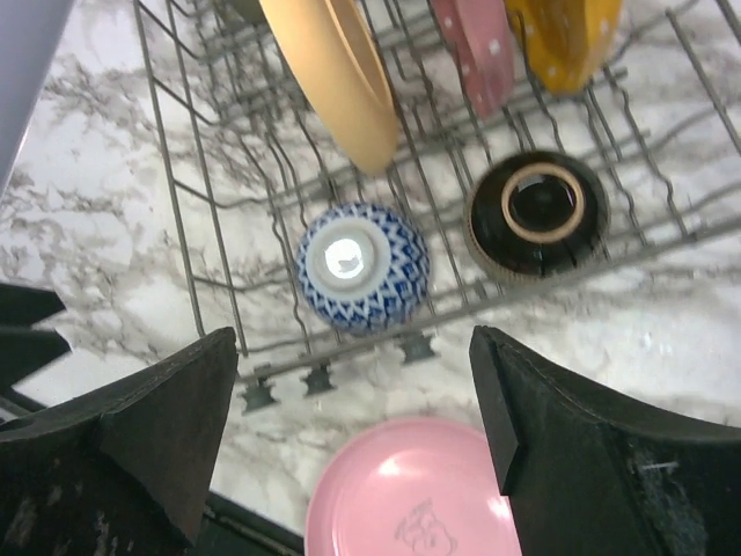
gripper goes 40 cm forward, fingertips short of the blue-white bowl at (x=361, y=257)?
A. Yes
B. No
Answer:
B
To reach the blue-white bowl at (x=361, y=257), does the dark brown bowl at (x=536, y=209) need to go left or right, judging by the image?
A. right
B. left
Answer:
B
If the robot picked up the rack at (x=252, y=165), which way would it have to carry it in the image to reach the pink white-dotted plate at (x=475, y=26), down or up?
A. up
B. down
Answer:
A
